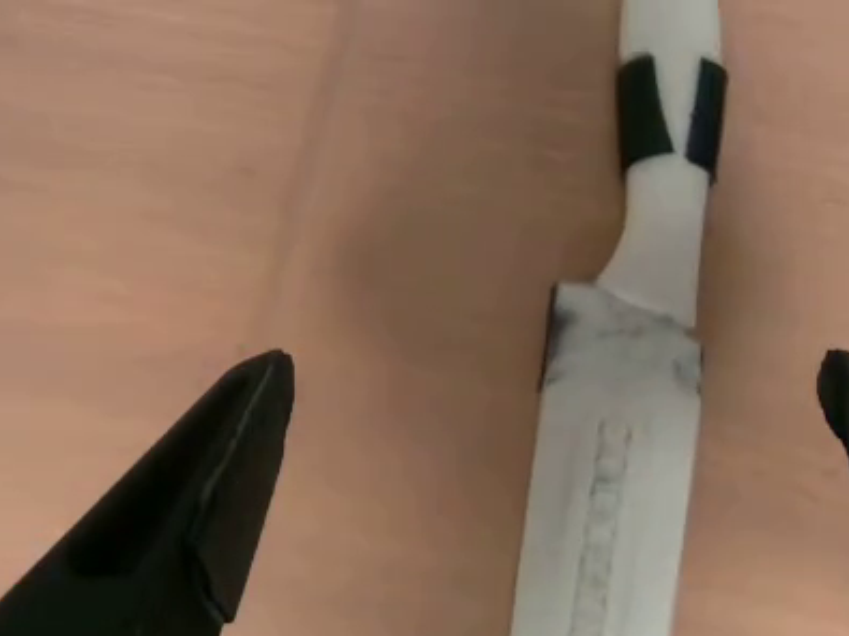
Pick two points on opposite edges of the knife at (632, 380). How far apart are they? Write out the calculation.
True size ≈ 4.4 cm
Opposite edges: (545, 369), (699, 389)
Size in pixels = √((699 − 545)² + (389 − 369)²) = 155 px
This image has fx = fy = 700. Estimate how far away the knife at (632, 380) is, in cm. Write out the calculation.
Depth = focal length × true size ÷ size in pixels = 700 × 4.4 ÷ 155 = 19.9 cm
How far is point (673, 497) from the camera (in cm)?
19.3
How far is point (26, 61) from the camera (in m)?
0.226
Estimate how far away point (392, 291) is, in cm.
21.5
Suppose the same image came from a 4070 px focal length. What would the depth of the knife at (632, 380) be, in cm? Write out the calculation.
Depth = focal length × true size ÷ size in pixels = 4070 × 4.4 ÷ 155 = 115.5 cm
